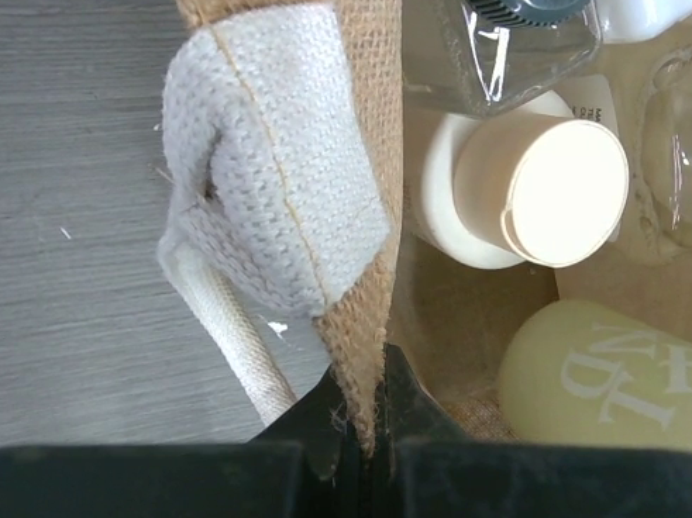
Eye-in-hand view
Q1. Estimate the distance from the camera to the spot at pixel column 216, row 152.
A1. Seen from the camera, the spot at pixel column 216, row 152 lies at a depth of 7.4 centimetres.

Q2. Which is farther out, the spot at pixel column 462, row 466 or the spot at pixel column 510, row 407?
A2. Between the spot at pixel column 462, row 466 and the spot at pixel column 510, row 407, the object deeper in the scene is the spot at pixel column 510, row 407.

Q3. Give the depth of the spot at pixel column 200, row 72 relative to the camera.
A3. The z-distance from the camera to the spot at pixel column 200, row 72 is 7.0 centimetres.

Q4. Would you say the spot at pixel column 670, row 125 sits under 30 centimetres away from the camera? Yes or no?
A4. yes

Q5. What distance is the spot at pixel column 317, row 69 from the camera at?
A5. Relative to the camera, the spot at pixel column 317, row 69 sits at a depth of 7.8 centimetres.

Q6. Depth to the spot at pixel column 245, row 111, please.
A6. From the viewpoint of this photo, the spot at pixel column 245, row 111 is 7.1 centimetres away.

